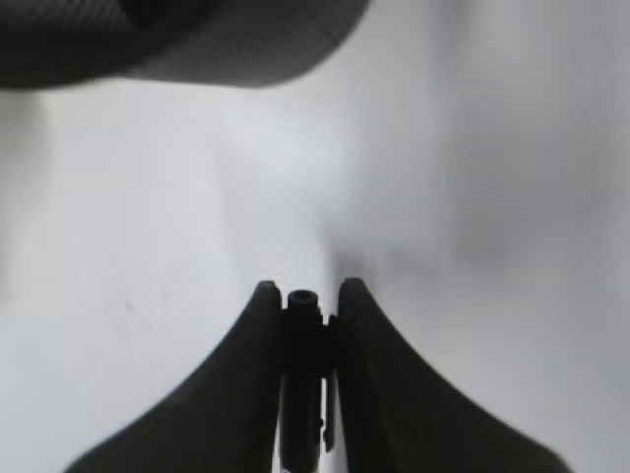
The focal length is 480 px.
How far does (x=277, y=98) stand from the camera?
0.135 metres

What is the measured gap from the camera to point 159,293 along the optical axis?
15.8cm

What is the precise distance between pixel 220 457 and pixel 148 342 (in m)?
0.118

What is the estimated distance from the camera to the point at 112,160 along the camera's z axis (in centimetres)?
14.5

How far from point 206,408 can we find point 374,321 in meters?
0.039

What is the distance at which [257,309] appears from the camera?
0.329 ft

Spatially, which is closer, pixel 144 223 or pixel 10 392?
pixel 144 223

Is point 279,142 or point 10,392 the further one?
point 10,392

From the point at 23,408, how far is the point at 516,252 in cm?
18.0

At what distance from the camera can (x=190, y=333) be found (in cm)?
16.2

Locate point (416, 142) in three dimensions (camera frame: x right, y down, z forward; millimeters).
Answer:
(28, -21, 135)

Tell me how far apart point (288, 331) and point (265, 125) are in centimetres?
6.0

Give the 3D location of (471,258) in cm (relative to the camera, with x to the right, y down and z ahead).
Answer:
(4.6, 1.2, 14.4)

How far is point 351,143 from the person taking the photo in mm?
137

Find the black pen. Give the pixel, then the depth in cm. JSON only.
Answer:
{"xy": [302, 335], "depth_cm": 11.0}

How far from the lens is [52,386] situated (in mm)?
174

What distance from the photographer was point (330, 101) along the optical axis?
0.440 feet
